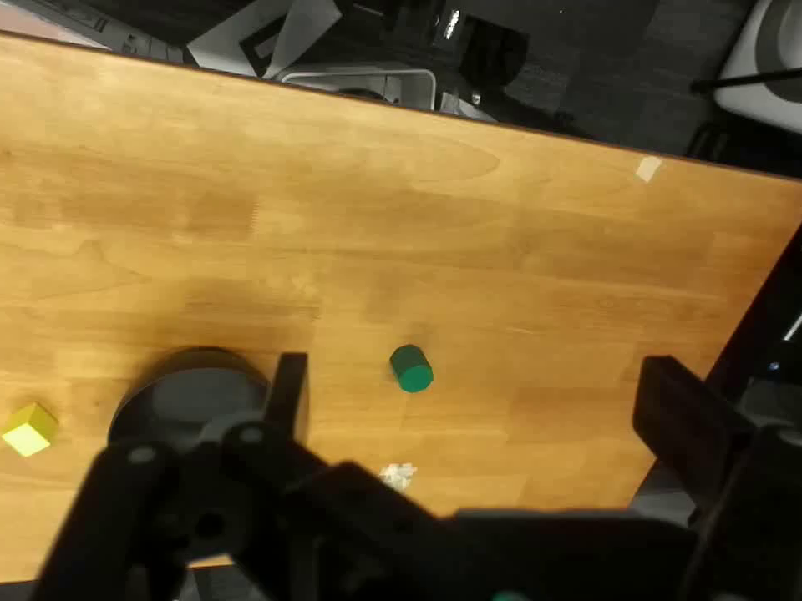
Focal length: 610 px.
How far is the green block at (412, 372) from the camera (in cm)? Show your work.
Physical size ≈ 5.4 cm
Endpoints: (399, 347), (423, 391)
Size in the image = √((423 - 399)² + (391 - 347)²) = 50 px
Depth = focal length · physical size / size in the image = 610 · 5.4 / 50 = 65.9 cm
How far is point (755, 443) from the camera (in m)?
0.114
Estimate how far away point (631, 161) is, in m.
0.625
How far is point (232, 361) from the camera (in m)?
0.592
